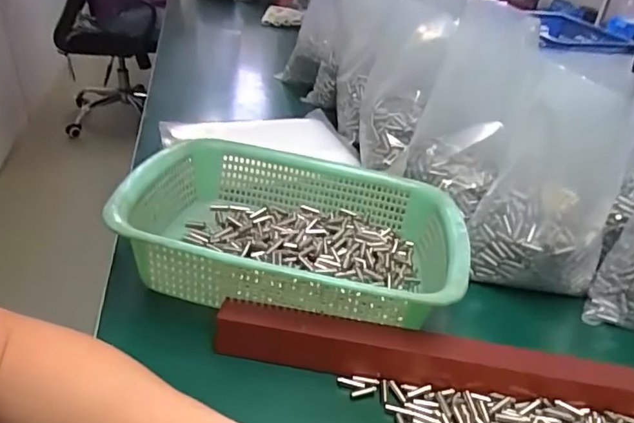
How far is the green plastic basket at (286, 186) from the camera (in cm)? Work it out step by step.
Edges: (105, 204), (470, 266)
Actual size ≈ 35.2 cm
Apparent size = √((470 − 105)² + (266 − 204)²) = 370 px
Focal length ≈ 520 px
Distance = focal length × actual size / apparent size = 520 × 35.2 / 370 = 49.5 cm
